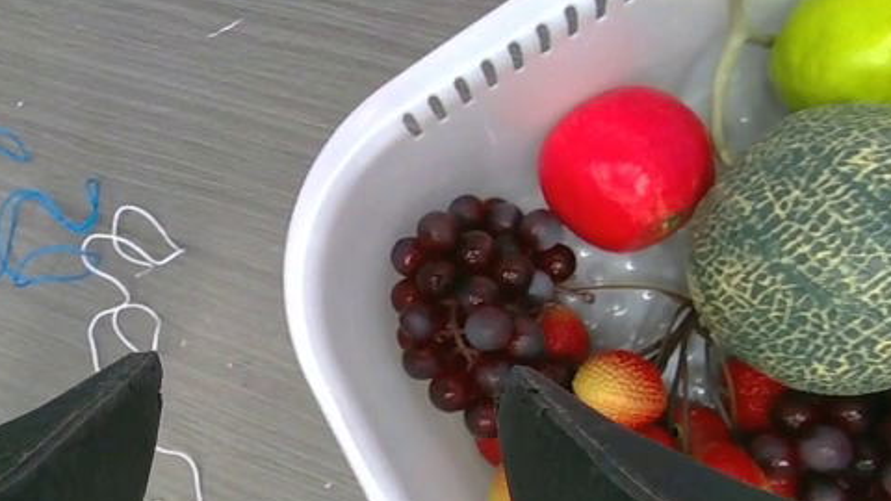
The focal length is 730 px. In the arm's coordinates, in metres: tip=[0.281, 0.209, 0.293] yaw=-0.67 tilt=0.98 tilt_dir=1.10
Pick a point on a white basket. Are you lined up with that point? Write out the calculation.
White basket: at (375, 160)
Where the gripper would land if it went straight down: (458, 360)
Offset right in the image ≈ -0.021 m
Offset up in the image ≈ 0.080 m
Image right, in the arm's axes = (cos(yaw), sin(yaw)) = (cos(-0.67), sin(-0.67)) = (0.784, -0.621)
Image up, in the arm's axes = (-sin(yaw), cos(yaw)) = (0.621, 0.784)
Move = offset right × image right + offset up × image up = -0.021 × (0.784, -0.621) + 0.080 × (0.621, 0.784) = (0.033, 0.076) m
Target = tip + move = (0.281, 0.209) + (0.033, 0.076) = (0.314, 0.285) m
Length of the move = √(0.033² + 0.076²) = 0.083 m
Lined up (within 0.02 m)? 0.083 ≥ 0.02, so no
